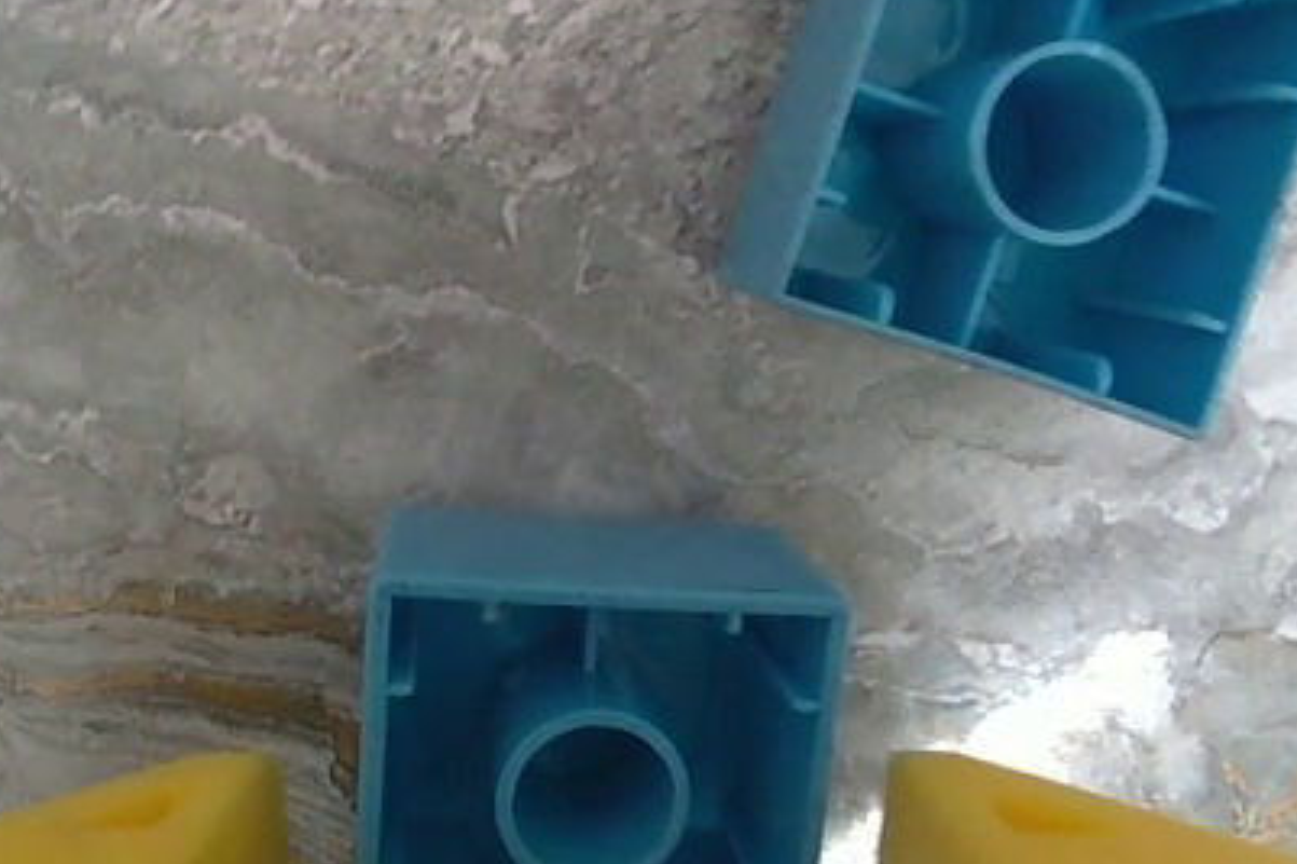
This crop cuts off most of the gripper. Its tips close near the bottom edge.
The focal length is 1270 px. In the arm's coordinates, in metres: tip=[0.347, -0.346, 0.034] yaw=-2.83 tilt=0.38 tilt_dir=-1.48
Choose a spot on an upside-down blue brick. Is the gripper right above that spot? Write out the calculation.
Upside-down blue brick: pixel (599, 784)
Going straight down, the gripper lands at: (580, 825)
Gap right in the image ~ 0.002 m
Gap up in the image ~ 0.004 m
Image right, in the arm's axes = (cos(yaw), sin(yaw)) = (cos(-2.83), sin(-2.83)) = (-0.952, -0.307)
Image up, in the arm's axes = (-sin(yaw), cos(yaw)) = (0.307, -0.952)
Move = gap right * image right + gap up * image up = 0.002 * (-0.952, -0.307) + 0.004 * (0.307, -0.952) = (-0.001, -0.004) m
Goal = tip + move = (0.347, -0.346) + (-0.001, -0.004) = (0.346, -0.350) m
Length of the move = sqrt((-0.001)**2 + (-0.004)**2) = 0.004 m
Lined up (within 0.02 m)? 0.004 < 0.02, so yes
